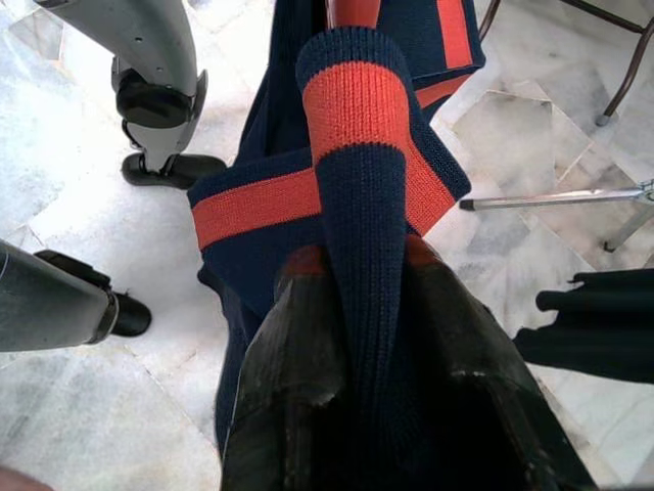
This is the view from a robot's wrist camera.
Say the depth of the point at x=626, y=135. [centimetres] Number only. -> 108.8
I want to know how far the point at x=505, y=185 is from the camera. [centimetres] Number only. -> 96.2
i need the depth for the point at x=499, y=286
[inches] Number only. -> 36.6
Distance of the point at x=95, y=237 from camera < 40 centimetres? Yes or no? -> no
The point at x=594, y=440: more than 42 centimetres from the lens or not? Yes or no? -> yes
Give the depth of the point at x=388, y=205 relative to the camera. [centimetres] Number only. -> 7.0
